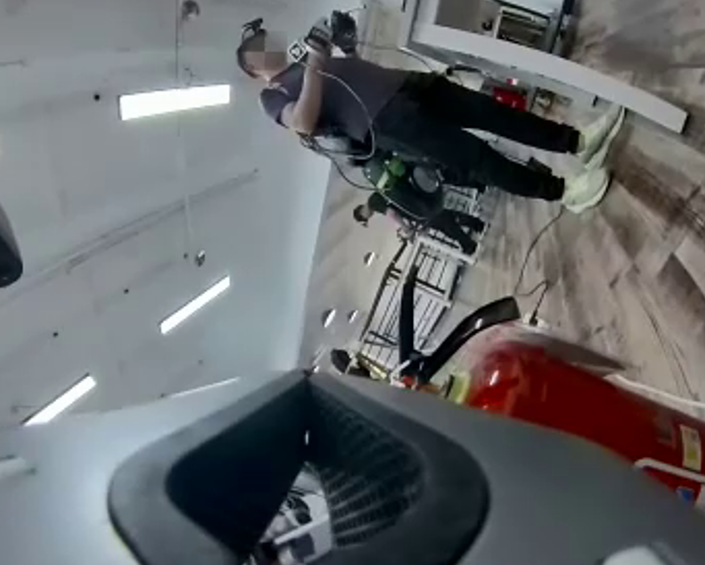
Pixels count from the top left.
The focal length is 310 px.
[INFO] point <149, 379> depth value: 15.4 feet
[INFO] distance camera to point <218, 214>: 13.5 feet
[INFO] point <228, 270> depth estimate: 16.4 feet
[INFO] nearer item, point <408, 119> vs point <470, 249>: Point <408, 119>
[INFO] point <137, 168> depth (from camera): 8.3 feet
